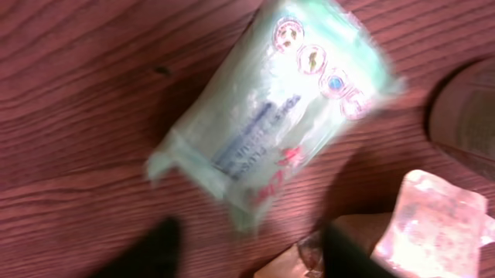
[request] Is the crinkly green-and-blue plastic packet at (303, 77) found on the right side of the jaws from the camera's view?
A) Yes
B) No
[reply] A)
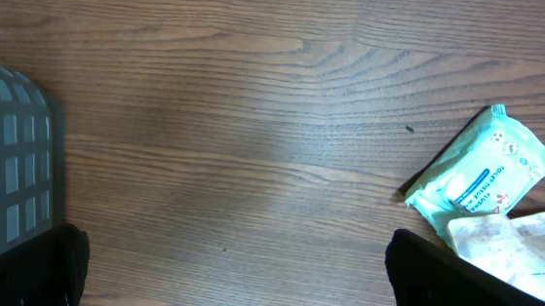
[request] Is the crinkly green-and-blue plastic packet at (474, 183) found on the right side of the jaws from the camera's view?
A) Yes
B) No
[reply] A)
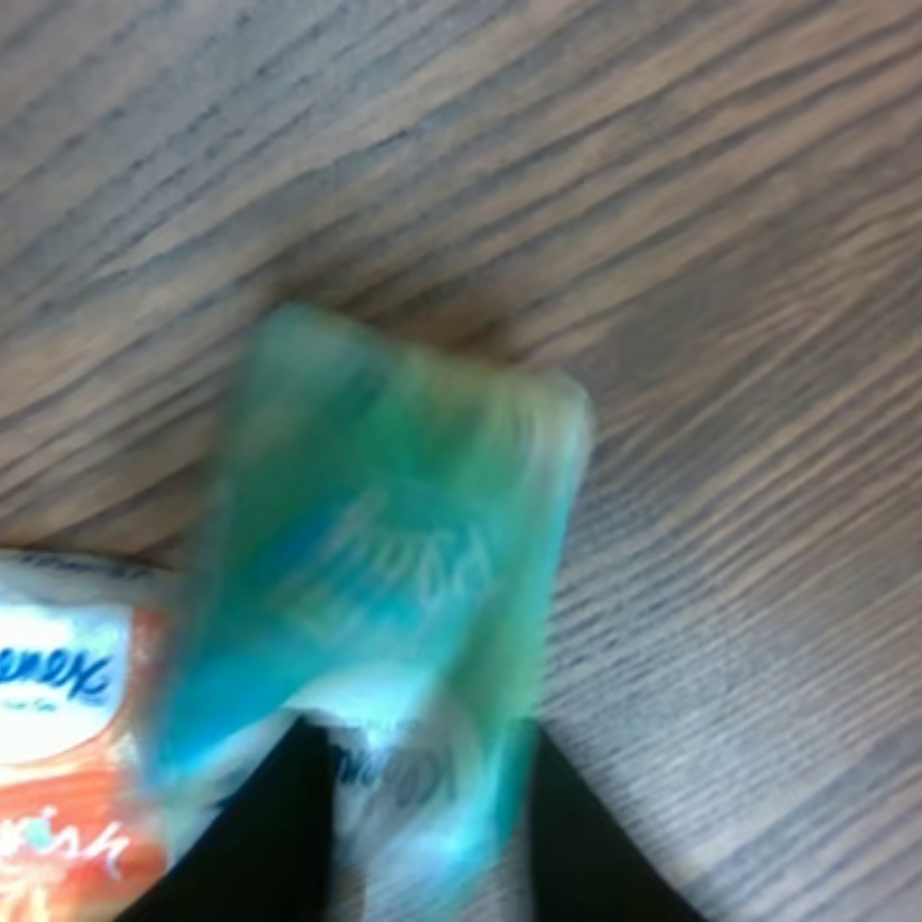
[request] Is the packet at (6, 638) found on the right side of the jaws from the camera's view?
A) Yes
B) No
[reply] B)
